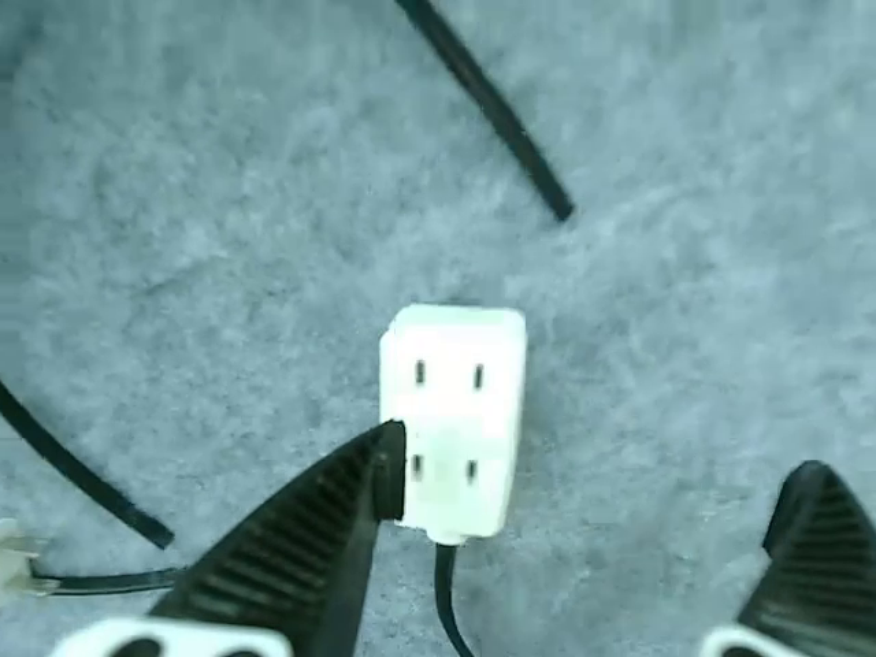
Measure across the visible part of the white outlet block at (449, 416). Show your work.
True size ~ 5.6 cm
Edges: (444, 543), (455, 305)
Apparent size = sqrt((455 - 444)**2 + (543 - 305)**2) = 238 px
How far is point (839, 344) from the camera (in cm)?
14.1
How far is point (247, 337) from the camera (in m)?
0.15
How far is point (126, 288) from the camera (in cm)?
14.5
